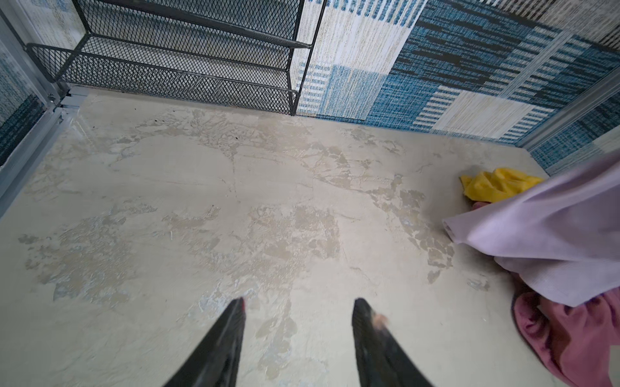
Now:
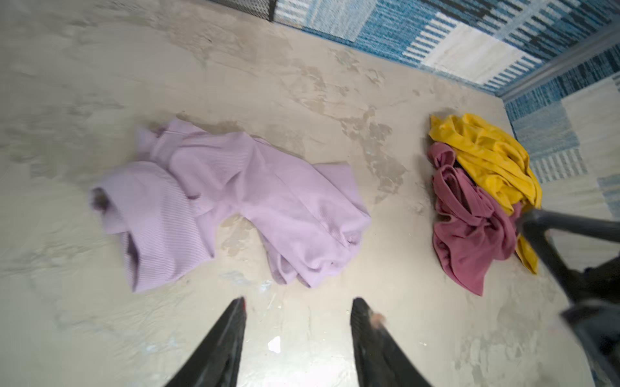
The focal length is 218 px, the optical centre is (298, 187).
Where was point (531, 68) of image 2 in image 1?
[545, 117]
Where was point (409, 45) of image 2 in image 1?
[418, 115]
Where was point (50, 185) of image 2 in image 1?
[71, 305]
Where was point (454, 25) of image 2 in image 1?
[458, 93]
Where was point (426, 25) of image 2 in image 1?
[431, 97]
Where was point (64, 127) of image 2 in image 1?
[96, 238]
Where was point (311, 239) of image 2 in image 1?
hidden
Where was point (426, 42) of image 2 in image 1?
[433, 111]
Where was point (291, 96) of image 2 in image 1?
[316, 176]
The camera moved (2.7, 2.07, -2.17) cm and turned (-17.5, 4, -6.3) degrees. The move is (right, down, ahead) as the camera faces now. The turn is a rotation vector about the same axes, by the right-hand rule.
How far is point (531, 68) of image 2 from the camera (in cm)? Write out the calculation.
Match in image 1: (545, 117)
Lens distortion: small, but non-square pixels can throw off triangulation
Depth by eye ≈ 62.1 cm
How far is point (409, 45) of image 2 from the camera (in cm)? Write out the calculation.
Match in image 1: (418, 115)
Lens distortion: small, but non-square pixels can throw off triangulation
Depth by eye ≈ 54.0 cm
